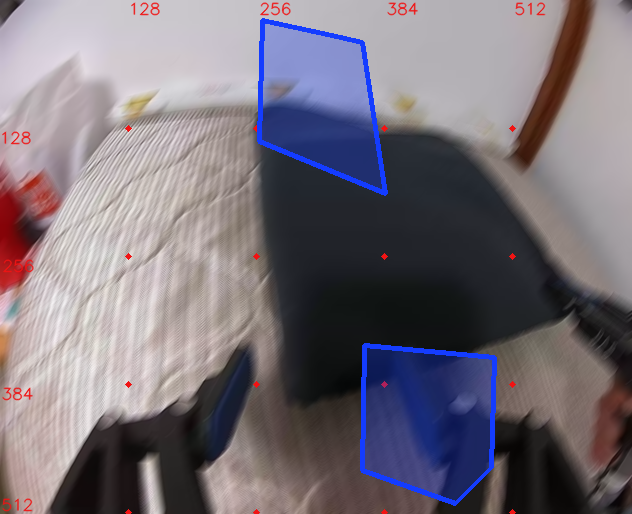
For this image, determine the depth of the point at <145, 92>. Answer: About 14.3 inches
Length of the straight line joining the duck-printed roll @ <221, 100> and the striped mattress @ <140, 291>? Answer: About 13.7 inches
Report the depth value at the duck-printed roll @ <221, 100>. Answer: About 14.9 inches
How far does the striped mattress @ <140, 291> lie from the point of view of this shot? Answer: About 7.0 inches
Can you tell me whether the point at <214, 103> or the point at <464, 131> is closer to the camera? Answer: The point at <214, 103>
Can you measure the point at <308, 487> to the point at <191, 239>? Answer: About 8.0 inches
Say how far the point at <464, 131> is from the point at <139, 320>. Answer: About 25.7 inches
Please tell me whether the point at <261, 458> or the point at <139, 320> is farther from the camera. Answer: The point at <139, 320>
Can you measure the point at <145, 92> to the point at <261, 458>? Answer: About 21.9 inches
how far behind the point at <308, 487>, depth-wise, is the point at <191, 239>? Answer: About 4.1 inches
